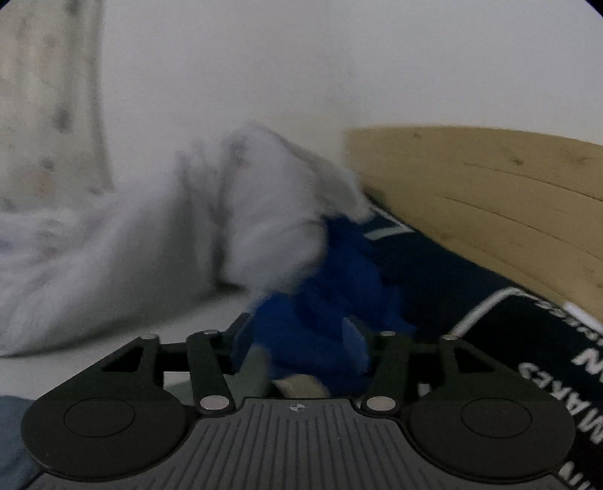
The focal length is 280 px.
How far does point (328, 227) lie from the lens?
0.604 m

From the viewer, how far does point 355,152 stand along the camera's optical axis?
38.47 inches

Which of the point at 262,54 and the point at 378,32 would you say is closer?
the point at 378,32

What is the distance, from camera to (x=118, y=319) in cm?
46.7

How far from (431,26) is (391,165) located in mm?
452

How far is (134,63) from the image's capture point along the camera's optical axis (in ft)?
2.343

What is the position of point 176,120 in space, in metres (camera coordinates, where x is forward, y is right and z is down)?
(0.849, -0.445, -0.469)

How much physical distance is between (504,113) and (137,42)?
1162 millimetres

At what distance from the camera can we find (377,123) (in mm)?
864

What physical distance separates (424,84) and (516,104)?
0.997ft

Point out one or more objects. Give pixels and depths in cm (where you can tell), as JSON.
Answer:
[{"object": "bright blue garment", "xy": [324, 302], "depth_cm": 46.6}, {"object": "grey-green cloth", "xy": [254, 377]}, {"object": "wooden headboard", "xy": [490, 196], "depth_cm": 48.1}, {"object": "dark printed pillow", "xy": [509, 332], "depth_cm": 26.2}]

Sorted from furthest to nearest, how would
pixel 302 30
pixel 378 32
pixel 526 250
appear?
pixel 302 30, pixel 378 32, pixel 526 250

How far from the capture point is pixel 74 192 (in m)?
0.792

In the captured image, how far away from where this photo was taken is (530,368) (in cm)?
20.8

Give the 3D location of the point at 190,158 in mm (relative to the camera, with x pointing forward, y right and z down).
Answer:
(502, -219, -186)

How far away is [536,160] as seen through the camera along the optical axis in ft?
1.164

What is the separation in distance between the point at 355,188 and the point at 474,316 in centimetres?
48.2

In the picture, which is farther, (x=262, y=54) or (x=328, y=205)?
(x=262, y=54)
